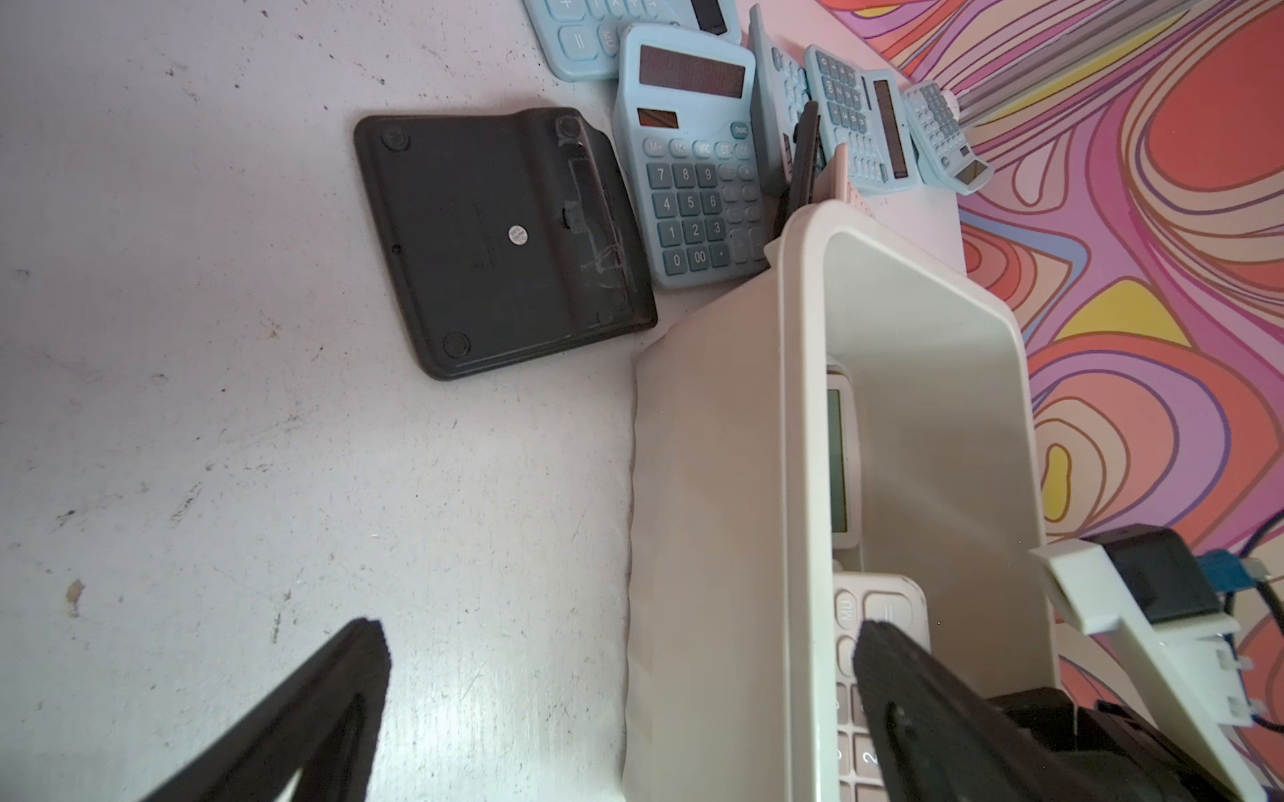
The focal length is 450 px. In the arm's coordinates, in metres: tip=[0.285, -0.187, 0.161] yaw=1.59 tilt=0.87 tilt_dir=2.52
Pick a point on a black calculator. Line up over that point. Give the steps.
Black calculator: pixel (485, 236)
Going straight down, the gripper lands at: (466, 559)
Gap right in the picture ~ -0.006 m (as if seen from straight overhead; perspective puts the point's pixel right of the landing spot)
Gap up in the picture ~ 0.145 m
Picture right, in the arm's axes = (cos(yaw), sin(yaw)) = (cos(1.59), sin(1.59)) = (-0.019, 1.000)
Picture up, in the arm's axes = (-sin(yaw), cos(yaw)) = (-1.000, -0.019)
Move = gap right * picture right + gap up * picture up = -0.006 * (-0.019, 1.000) + 0.145 * (-1.000, -0.019) = (-0.145, -0.009) m
New position = tip + move = (0.285, -0.187) + (-0.145, -0.009) = (0.140, -0.196) m
Length of the move = sqrt((-0.145)**2 + (-0.009)**2) = 0.145 m
Lined up before moving (within 0.02 m)? 0.145 >= 0.02, so no
